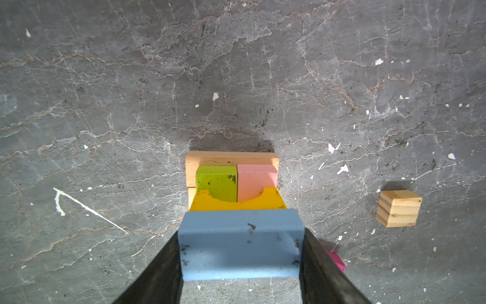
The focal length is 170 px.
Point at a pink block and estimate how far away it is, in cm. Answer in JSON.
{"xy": [257, 176], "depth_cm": 12.4}
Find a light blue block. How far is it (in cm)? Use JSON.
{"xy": [240, 244], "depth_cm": 8.2}
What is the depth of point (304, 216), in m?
0.170
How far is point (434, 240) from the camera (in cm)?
19.1
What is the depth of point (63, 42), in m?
0.121
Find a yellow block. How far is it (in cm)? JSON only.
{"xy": [269, 201], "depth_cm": 10.9}
